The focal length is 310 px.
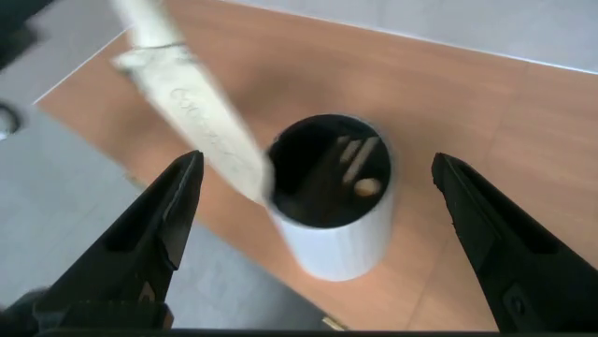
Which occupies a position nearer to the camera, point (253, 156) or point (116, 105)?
point (253, 156)

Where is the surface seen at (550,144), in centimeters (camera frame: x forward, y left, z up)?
(51.2, -43.0, 3.8)

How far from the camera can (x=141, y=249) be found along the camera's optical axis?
7.7cm

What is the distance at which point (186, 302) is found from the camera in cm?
137.8

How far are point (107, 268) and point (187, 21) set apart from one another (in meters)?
1.13

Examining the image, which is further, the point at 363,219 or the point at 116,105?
the point at 116,105

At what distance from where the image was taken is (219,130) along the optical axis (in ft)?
0.84

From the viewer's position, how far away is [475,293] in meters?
0.42

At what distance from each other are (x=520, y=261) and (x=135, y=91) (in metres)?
0.97

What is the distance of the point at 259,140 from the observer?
25.66 inches

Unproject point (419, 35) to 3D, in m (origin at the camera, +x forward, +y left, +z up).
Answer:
(0.691, -0.277, 0.301)

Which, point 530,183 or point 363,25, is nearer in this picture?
point 530,183

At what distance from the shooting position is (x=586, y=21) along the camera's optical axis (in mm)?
492

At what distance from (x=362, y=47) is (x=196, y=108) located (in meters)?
0.61

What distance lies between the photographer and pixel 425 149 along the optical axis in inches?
21.85

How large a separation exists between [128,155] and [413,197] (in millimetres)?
641

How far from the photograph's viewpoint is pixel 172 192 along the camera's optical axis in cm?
10.0
